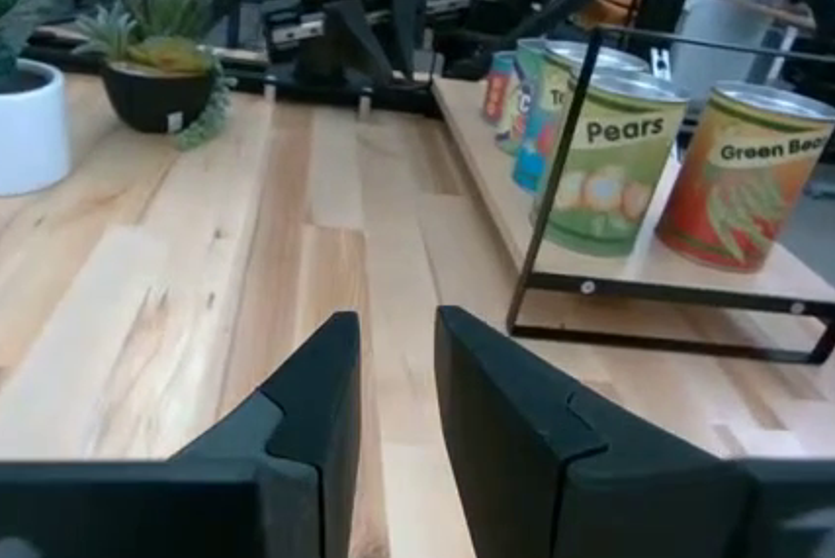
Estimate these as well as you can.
**Question:** To grab the blue-topped can at (550, 63), do I steer left or right?
**Answer:** Right

**Question:** From what the wrist cam shows, up or down to be dead-on the blue-topped can at (550, 63)?
**Answer:** Up

